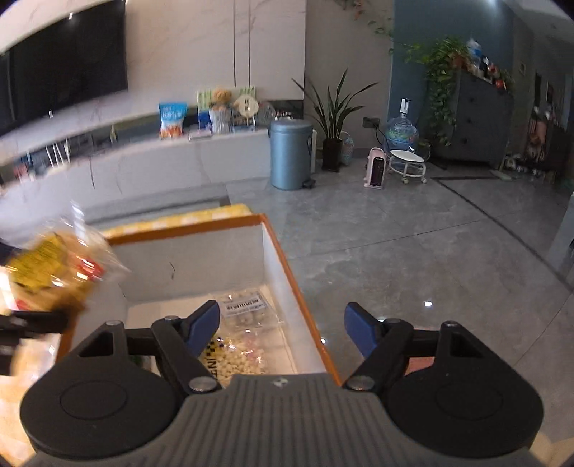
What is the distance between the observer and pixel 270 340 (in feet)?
0.98

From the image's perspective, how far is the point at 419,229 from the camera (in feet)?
4.06

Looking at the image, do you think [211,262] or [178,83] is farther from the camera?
[178,83]

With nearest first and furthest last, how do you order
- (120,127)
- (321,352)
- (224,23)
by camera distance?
(321,352) → (224,23) → (120,127)

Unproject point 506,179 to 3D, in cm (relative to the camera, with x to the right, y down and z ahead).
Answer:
(236.5, -66.4, 204.8)

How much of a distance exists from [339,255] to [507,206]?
64.24 inches

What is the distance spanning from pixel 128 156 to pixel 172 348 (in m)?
1.63

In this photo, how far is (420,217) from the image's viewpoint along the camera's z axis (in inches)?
52.26

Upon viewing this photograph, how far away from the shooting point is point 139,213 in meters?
1.35

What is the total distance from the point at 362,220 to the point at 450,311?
0.63m

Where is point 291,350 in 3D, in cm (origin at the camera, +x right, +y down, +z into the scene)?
(1.0, 11.6, 27.6)

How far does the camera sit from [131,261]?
0.29 metres

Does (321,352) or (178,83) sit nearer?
(321,352)

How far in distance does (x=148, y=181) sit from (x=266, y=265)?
1.44m

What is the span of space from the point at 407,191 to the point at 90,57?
2.19 meters

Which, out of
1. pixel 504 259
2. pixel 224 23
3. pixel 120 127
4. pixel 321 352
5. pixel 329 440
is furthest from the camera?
pixel 120 127

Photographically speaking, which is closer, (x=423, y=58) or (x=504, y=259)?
(x=504, y=259)

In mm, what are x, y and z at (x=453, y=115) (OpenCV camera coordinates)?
(1439, -1065, 1739)

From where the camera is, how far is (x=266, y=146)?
157.7 cm

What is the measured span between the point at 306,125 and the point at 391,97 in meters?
1.01

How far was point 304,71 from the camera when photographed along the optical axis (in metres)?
1.58

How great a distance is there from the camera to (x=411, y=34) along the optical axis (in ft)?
4.90

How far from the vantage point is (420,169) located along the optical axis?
5.693 feet
